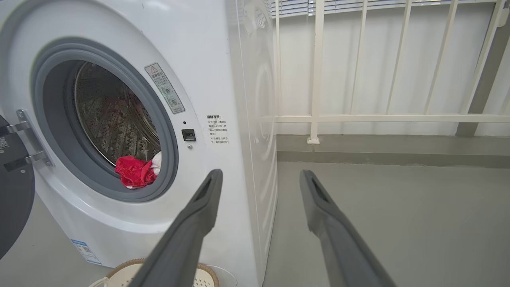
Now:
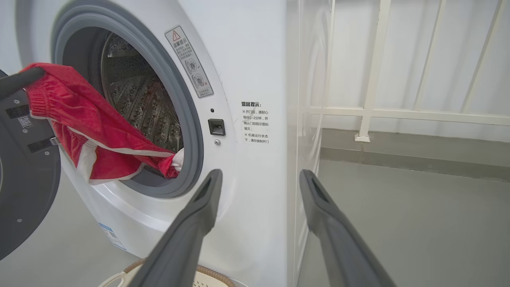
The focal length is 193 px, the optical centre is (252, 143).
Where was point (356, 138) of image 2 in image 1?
[308, 141]
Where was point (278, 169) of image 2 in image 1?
[236, 161]
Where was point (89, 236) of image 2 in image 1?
[57, 259]
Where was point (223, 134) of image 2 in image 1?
[194, 139]
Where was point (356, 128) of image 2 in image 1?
[307, 133]
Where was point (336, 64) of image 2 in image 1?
[286, 79]
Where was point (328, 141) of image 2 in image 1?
[284, 145]
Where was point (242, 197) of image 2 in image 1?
hidden
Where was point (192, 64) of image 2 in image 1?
[167, 90]
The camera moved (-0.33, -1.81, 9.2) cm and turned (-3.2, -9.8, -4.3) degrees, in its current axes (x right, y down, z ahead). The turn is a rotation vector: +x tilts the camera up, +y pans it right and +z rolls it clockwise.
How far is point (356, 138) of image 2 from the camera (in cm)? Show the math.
Same point in image 1: (308, 141)
Lens distortion: small
Without the rotation = (308, 141) rotated by (3.2, 9.8, 4.3) degrees = (347, 135)
Shift in x = 347 - 356 = -9 px, too small to triangulate
Depth ~ 97.3 cm
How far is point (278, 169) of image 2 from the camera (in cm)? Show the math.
Same point in image 1: (236, 161)
Lens distortion: small
Without the rotation = (236, 161) rotated by (3.2, 9.8, 4.3) degrees = (268, 150)
Shift in y = 150 - 169 = -19 px
Pixels from centre = 150 - 143 = 7 px
Depth = (focal length * move down - pixels from centre * move ahead) / shift = (193 * (-1.81) - 7 * 9.2) / (-19) = (-349.33 - 64.4) / (-19) = -413.73 / (-19) = 21.8 cm
